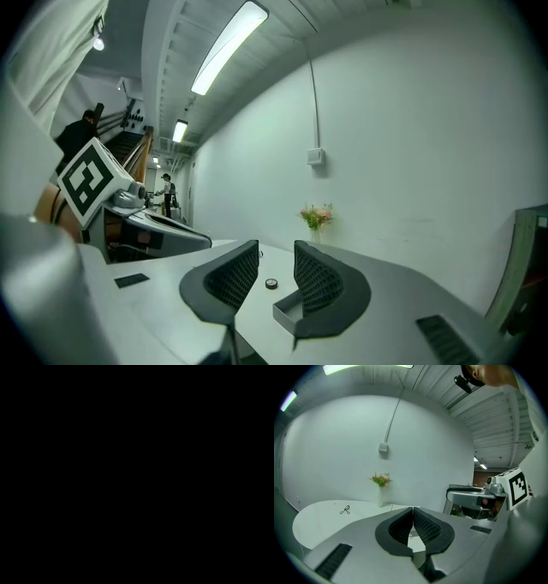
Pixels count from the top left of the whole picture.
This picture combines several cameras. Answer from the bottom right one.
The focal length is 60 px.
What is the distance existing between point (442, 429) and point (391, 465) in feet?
3.117

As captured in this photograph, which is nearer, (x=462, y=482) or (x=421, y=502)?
(x=421, y=502)

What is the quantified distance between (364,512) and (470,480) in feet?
6.478

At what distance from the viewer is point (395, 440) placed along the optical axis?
2.108ft

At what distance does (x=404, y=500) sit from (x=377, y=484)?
14.26 inches

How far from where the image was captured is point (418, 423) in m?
0.715

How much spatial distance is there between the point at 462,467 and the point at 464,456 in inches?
10.43

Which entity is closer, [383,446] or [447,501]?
[383,446]

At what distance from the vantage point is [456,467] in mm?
990

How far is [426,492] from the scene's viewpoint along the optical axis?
0.814m

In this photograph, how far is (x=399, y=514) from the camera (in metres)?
0.078

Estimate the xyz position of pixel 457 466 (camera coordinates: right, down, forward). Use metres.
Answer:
(0.817, -0.160, 1.005)

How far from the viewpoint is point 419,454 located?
0.745m

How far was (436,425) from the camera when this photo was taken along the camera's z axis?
81.1 cm

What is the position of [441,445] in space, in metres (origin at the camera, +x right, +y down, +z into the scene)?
(0.428, -0.433, 0.852)

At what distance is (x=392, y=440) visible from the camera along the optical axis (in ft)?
2.075

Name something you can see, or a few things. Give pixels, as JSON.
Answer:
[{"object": "curler", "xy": [345, 510]}]

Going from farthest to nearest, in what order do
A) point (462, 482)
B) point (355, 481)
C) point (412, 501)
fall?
point (462, 482) > point (412, 501) > point (355, 481)
